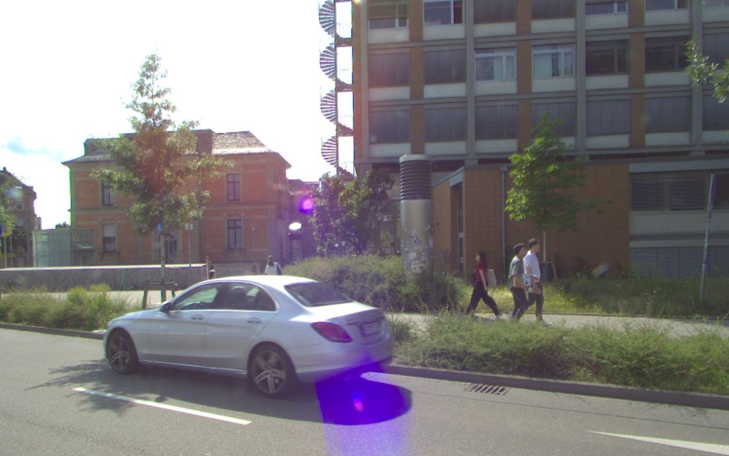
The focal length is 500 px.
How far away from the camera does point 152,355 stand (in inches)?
269

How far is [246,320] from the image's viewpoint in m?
6.13

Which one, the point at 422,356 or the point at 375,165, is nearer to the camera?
the point at 422,356

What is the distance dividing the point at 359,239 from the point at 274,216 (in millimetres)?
16063

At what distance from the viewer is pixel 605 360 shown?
6.50 m

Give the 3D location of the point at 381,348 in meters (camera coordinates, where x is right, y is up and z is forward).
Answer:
(0.20, -1.36, 5.82)

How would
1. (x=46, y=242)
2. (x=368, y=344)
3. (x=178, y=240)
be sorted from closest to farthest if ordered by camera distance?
(x=368, y=344) → (x=46, y=242) → (x=178, y=240)

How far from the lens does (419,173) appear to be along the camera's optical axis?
48.3ft

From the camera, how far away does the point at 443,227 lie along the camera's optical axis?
25455 millimetres

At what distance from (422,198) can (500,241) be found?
25.4 feet

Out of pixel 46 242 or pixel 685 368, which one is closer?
pixel 685 368

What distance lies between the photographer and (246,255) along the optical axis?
150 ft

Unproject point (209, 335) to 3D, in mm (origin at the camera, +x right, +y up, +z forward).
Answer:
(-2017, -1336, 6326)

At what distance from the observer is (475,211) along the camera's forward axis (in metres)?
21.5

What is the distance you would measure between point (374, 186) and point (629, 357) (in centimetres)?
2349

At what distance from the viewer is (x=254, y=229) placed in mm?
39392

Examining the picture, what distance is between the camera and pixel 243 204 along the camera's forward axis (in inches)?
1803

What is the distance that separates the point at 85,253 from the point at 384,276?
3277 centimetres

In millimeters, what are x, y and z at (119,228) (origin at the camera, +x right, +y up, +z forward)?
(-23275, -30, 46248)

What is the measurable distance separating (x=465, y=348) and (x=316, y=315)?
2.62 meters

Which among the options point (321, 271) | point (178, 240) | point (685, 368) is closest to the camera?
point (685, 368)

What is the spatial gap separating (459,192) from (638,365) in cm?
1808

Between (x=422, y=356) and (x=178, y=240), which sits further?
(x=178, y=240)
